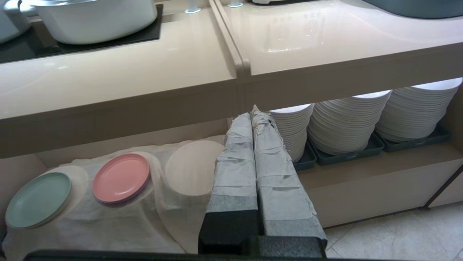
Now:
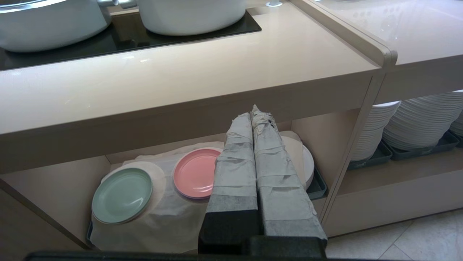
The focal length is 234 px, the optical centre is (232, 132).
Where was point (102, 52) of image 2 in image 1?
out of view
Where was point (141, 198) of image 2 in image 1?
[57, 203]
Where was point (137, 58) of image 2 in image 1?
[26, 68]
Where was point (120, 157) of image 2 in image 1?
[56, 161]
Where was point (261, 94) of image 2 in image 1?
[114, 104]
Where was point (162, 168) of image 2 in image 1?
[88, 172]
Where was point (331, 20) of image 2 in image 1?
[221, 28]
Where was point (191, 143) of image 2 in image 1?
[124, 148]
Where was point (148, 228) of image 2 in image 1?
[60, 233]
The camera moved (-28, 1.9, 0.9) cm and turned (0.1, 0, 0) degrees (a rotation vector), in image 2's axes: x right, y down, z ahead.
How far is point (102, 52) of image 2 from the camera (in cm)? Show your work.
Match in image 1: out of view, so can't triangulate
Depth ≈ 60.0 cm
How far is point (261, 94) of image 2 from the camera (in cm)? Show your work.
Match in image 1: (114, 104)
Lens distortion: small
Without the rotation = (114, 104) rotated by (-0.1, 0, 0) degrees = (114, 104)
Disparity in x = 114 − 261 = -147 px
Pixels from centre = 114 − 232 = -118 px
Depth = (focal length × move right − pixels from centre × move ahead) / disparity = (234 × (-28) − (-118) × 0.9) / (-147) = (-6552 − (-106.2)) / (-147) = -6445.8 / (-147) = 43.8 cm
